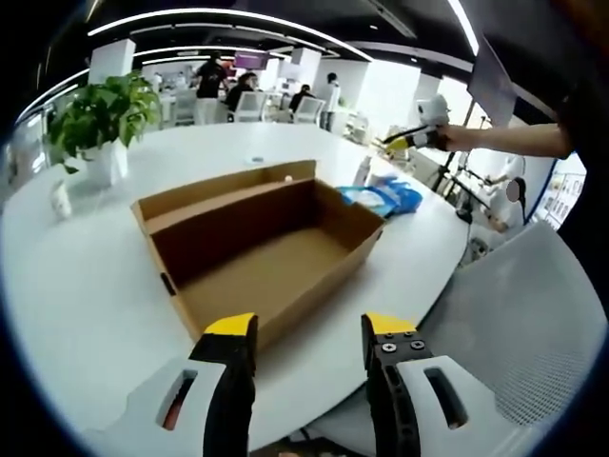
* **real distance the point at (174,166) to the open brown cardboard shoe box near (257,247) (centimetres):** 40.6
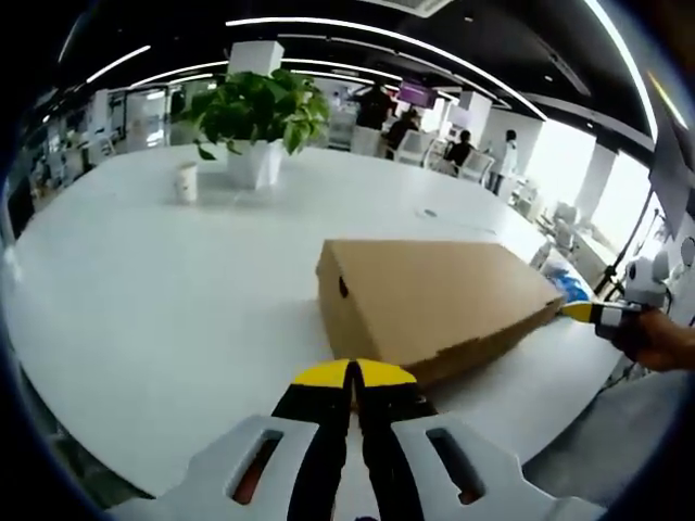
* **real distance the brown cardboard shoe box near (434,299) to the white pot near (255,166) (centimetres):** 48.8
